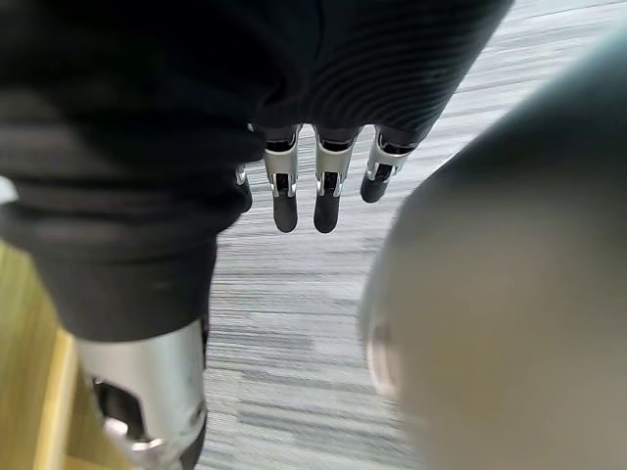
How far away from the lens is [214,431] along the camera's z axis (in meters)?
0.61

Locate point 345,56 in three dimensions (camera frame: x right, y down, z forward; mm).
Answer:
(7, -35, 54)

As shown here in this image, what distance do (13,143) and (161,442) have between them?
0.06 meters

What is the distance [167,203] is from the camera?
0.05 meters

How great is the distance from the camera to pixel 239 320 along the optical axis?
25.67 inches

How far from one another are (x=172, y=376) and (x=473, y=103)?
71.8cm

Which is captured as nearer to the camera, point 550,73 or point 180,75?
point 180,75

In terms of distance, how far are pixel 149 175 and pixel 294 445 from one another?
25.17 inches

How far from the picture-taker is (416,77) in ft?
0.20

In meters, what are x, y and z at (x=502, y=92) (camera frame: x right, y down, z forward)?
(0.384, -0.301, 0.582)

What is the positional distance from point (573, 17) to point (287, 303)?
2.658 feet

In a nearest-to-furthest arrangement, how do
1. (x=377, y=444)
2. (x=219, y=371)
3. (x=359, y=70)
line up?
(x=359, y=70), (x=377, y=444), (x=219, y=371)

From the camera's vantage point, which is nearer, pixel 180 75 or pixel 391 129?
pixel 180 75

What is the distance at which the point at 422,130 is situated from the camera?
0.290 ft

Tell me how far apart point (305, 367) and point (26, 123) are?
0.60 meters

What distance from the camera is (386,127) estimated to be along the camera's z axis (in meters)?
0.08

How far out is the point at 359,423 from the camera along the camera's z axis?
1.731 ft

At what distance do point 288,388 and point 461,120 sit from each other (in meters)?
0.63

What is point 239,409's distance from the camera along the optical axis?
60.6 centimetres

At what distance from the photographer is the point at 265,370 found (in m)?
0.61

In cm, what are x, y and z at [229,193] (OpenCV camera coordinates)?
(-1.5, -1.0, 5.7)

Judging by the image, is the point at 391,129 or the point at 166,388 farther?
the point at 391,129

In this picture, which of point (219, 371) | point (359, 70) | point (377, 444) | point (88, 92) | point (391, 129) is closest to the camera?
point (88, 92)
